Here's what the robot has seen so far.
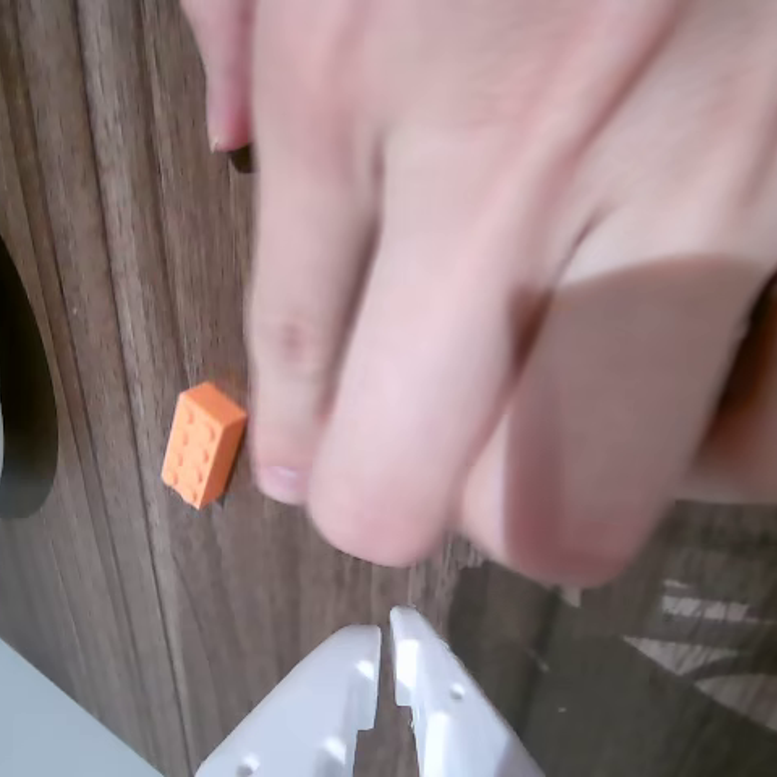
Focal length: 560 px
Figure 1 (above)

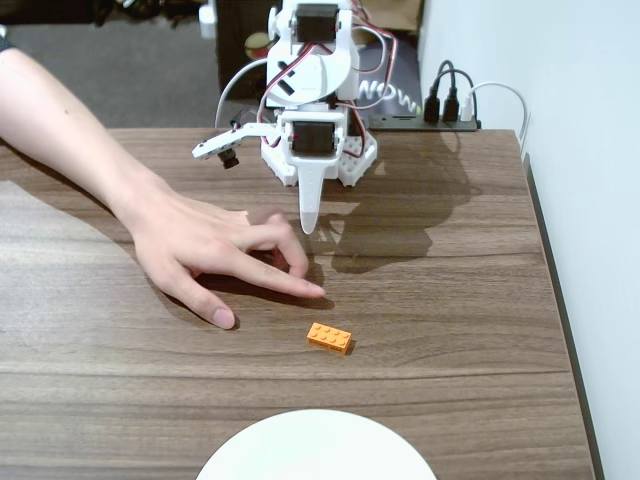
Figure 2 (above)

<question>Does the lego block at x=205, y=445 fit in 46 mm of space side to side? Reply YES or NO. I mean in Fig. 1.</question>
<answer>YES</answer>
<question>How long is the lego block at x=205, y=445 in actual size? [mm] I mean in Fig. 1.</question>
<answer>35 mm</answer>
